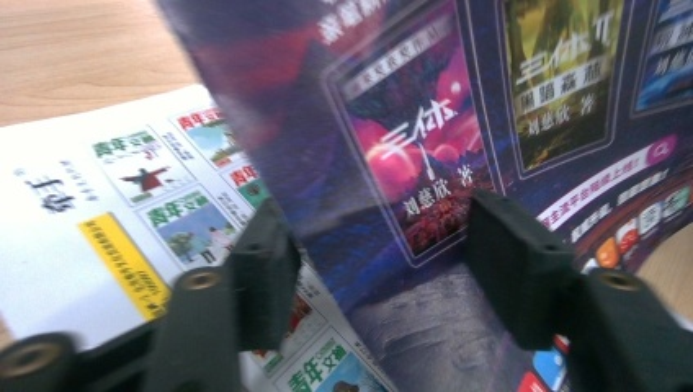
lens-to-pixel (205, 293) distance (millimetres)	64
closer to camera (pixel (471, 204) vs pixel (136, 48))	pixel (471, 204)
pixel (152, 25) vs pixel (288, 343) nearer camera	pixel (288, 343)
